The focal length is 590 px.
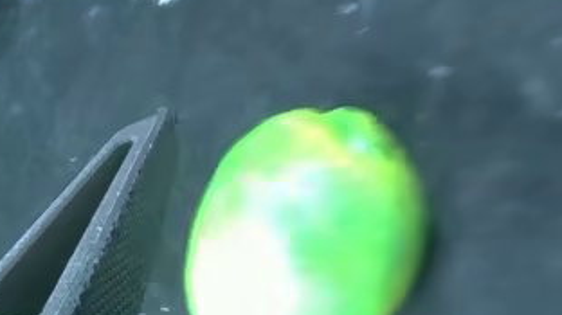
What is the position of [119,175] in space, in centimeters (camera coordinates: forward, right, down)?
(10.7, -2.8, 0.3)

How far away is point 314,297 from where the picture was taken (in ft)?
0.464

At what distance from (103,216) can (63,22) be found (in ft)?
0.471

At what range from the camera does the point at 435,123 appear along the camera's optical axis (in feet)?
0.621

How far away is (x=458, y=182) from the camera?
188mm

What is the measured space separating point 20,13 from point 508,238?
0.625 ft

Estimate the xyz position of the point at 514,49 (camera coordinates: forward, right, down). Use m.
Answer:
(0.183, 0.076, -0.035)

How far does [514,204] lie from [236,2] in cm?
11.6

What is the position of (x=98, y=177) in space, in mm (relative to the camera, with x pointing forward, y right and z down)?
(107, -32, 4)

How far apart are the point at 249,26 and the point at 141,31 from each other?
0.039m

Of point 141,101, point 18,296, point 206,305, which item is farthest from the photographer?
point 141,101

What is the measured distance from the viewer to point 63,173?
0.219 m

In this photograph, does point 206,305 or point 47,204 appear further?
point 47,204

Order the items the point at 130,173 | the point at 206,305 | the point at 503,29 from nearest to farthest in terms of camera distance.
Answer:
1. the point at 130,173
2. the point at 206,305
3. the point at 503,29

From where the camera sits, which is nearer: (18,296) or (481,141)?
(18,296)

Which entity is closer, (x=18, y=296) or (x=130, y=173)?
(x=18, y=296)

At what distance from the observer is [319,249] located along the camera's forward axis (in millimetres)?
141

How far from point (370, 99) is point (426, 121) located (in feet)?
0.065

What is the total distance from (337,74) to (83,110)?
0.092 meters

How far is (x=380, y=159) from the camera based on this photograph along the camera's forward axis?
150mm

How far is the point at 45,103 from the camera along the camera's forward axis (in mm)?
221

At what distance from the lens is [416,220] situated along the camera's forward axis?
153 mm

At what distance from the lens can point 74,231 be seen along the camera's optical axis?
0.096 m
